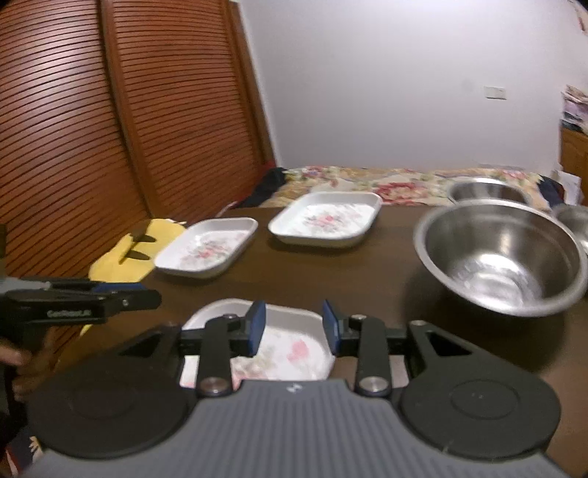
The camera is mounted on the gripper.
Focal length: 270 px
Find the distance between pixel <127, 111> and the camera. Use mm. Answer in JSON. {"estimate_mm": 717}
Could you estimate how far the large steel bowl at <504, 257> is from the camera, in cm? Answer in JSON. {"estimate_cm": 23.9}
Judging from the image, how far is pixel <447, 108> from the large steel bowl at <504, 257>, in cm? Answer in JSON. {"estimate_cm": 194.1}
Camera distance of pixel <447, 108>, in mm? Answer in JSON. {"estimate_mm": 1631}
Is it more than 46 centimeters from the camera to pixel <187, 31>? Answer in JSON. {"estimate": true}
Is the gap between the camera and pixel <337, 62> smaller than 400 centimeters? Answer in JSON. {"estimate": true}
